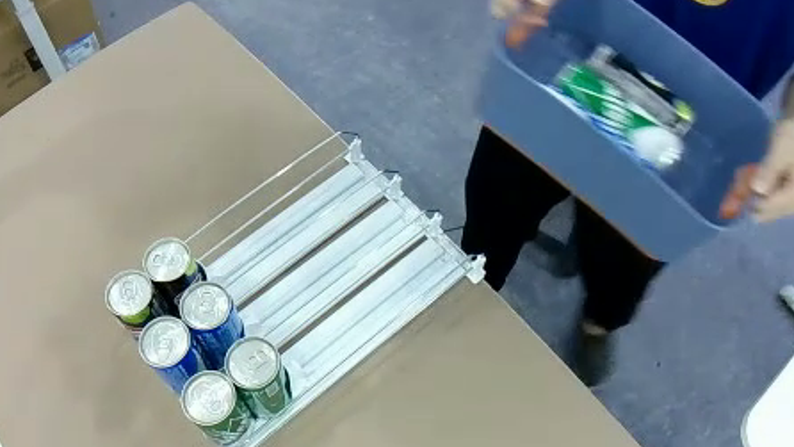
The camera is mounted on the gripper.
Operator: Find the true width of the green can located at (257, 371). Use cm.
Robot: 4.6 cm
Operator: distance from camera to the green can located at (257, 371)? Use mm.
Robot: 591 mm
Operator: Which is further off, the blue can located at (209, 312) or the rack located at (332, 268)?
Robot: The rack
